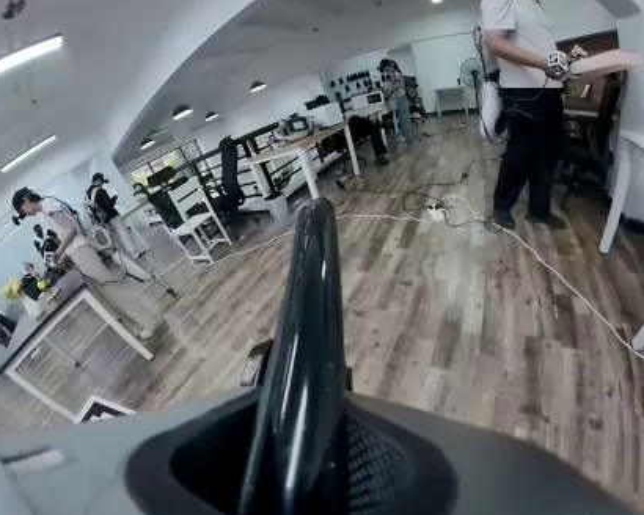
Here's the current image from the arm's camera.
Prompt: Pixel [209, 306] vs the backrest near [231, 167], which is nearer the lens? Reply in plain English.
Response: Pixel [209, 306], it seems.

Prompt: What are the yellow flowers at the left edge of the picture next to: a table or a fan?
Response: a table

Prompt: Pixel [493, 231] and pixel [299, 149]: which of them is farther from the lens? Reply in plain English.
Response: pixel [299, 149]

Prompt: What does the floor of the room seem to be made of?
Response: The floor seems to be made of wood or wood-look planks.

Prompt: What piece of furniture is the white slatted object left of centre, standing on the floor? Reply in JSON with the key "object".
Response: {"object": "chair"}

